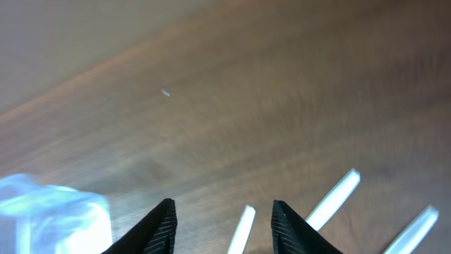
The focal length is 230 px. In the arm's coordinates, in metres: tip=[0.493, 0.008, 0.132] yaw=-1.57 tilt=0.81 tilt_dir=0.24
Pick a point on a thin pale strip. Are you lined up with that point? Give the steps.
Thin pale strip: pixel (337, 196)
Going straight down, the gripper lands at: (258, 210)
Offset right in the picture ~ 0.074 m
Offset up in the picture ~ 0.012 m
Picture right, in the arm's axes = (cos(yaw), sin(yaw)) = (cos(-1.57), sin(-1.57)) = (0.001, -1.000)
Picture up, in the arm's axes = (-sin(yaw), cos(yaw)) = (1.000, 0.001)
Move = offset right * picture right + offset up * picture up = 0.074 * (0.001, -1.000) + 0.012 * (1.000, 0.001) = (0.012, -0.074) m
Goal = tip + move = (0.493, 0.008) + (0.012, -0.074) = (0.505, -0.066) m
Length of the move = sqrt(0.012**2 + (-0.074)**2) = 0.075 m
Lined up (within 0.02 m)? 0.075 >= 0.02, so no
